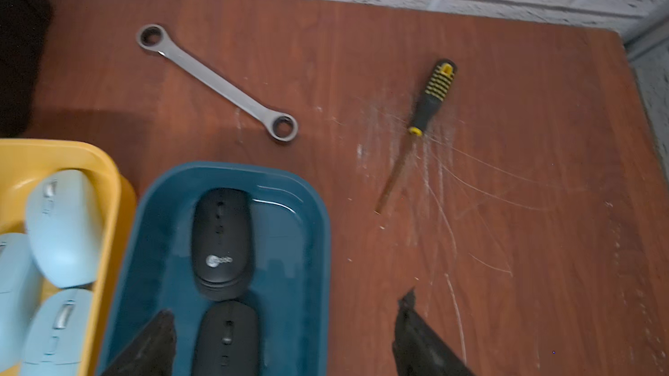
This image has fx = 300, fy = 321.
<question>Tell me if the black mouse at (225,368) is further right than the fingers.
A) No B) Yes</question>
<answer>A) No</answer>
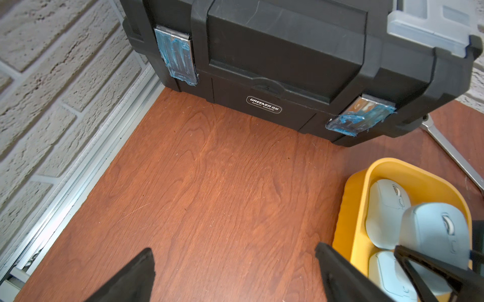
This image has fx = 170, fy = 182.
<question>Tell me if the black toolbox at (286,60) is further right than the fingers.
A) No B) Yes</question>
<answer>B) Yes</answer>
